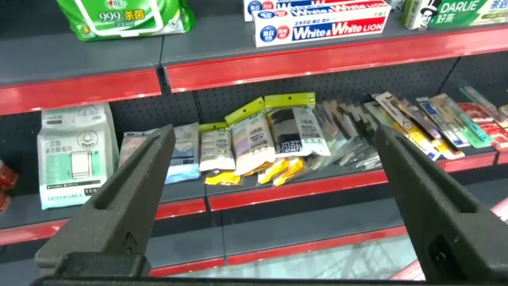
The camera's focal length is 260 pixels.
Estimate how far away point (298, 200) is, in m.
1.089
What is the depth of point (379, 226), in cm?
101.1
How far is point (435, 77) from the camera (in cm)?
90.9
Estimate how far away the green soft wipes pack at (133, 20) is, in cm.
40.7
